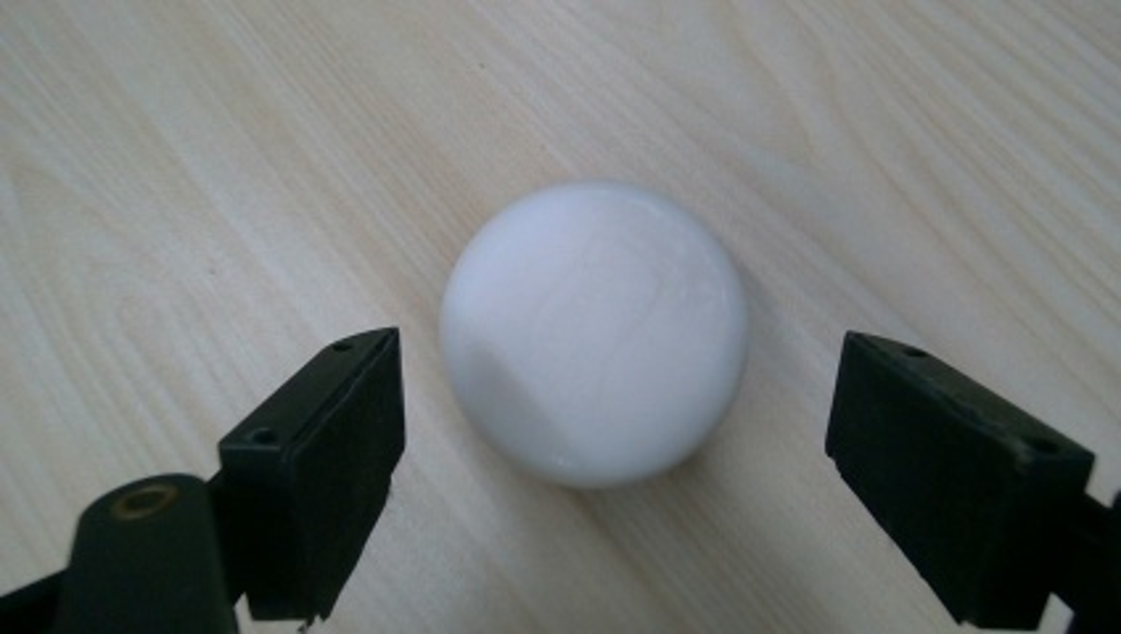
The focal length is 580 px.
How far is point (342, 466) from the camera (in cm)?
7.3
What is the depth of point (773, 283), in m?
0.151
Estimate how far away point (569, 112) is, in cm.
15.9
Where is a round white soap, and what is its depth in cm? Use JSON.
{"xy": [593, 320], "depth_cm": 11.5}
